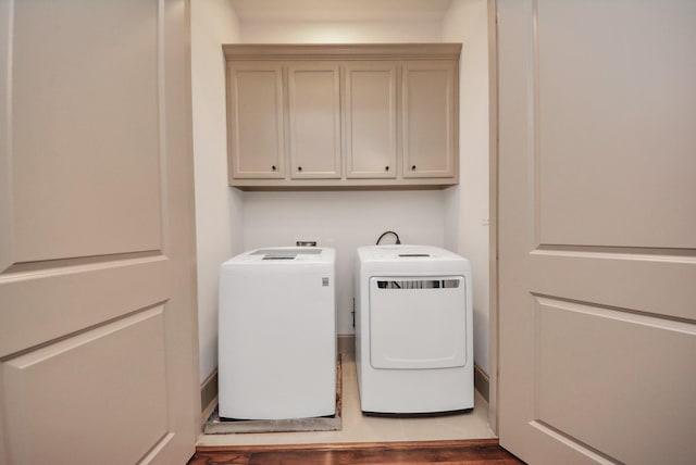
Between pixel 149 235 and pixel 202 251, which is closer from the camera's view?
pixel 149 235

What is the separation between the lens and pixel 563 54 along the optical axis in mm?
1053

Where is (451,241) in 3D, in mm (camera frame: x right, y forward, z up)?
(791, 2168, -70)

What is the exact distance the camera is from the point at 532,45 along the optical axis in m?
1.14

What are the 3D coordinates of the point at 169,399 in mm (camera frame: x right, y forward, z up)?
(-686, 1091, -640)

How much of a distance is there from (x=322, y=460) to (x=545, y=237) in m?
1.33

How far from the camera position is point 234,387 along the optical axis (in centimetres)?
144

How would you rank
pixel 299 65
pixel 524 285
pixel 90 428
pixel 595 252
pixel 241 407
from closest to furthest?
pixel 90 428, pixel 595 252, pixel 524 285, pixel 241 407, pixel 299 65

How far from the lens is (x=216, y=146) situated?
1825mm

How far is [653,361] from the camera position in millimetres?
886

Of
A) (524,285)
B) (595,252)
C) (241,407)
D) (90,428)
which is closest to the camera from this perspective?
(90,428)

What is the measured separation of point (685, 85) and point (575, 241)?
54 centimetres

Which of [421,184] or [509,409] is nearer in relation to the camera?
[509,409]

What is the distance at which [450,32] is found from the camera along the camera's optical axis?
2100 millimetres

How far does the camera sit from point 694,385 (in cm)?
83

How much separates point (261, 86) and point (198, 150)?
747mm

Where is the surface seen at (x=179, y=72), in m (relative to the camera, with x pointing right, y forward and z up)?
(-0.69, 1.17, 0.66)

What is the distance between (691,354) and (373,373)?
45.3 inches

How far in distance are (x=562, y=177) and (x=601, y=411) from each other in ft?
2.75

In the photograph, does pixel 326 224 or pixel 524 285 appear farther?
pixel 326 224

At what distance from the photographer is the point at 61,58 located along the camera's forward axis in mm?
722

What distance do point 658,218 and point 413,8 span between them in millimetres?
2186

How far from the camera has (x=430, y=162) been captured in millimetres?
2043
